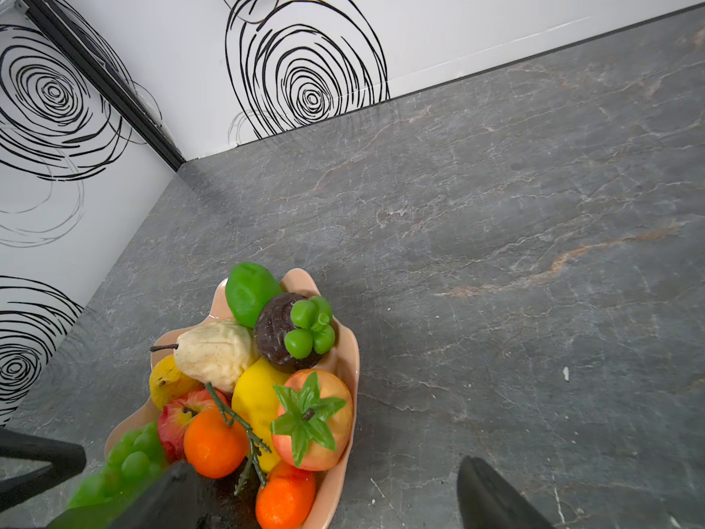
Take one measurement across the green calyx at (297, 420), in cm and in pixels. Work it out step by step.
True size ≈ 4.4 cm
Opposite edges: (272, 433), (342, 399)
Apparent size = √((342 - 272)² + (433 - 399)²) = 78 px
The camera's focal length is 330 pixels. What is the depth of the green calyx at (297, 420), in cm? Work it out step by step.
Depth = focal length × true size / apparent size = 330 × 4.4 / 78 = 18.6 cm
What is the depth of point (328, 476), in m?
0.211
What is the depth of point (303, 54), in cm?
55.3
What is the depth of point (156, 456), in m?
0.258
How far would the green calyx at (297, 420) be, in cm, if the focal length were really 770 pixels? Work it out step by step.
Depth = focal length × true size / apparent size = 770 × 4.4 / 78 = 43.4 cm
